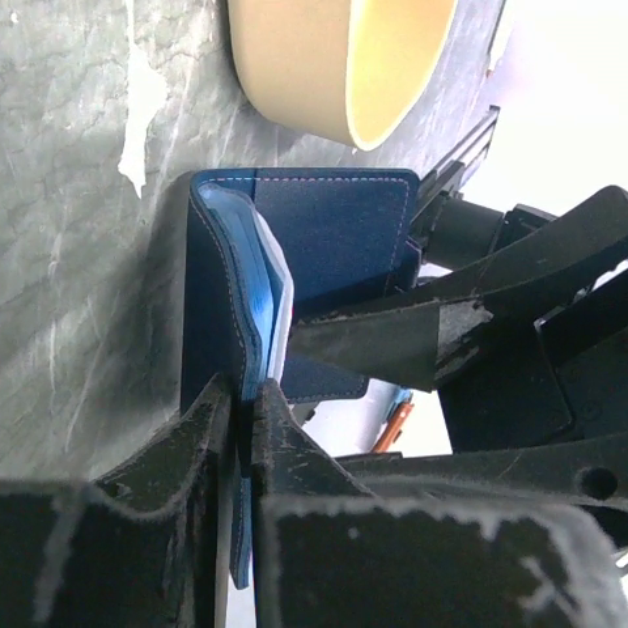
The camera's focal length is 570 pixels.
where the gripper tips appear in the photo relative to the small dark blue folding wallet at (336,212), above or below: Below.
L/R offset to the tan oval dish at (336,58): Right by 0.9 inches.
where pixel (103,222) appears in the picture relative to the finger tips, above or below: Above.
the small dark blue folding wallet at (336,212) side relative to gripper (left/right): Right.
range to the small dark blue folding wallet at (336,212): 7.4 inches.
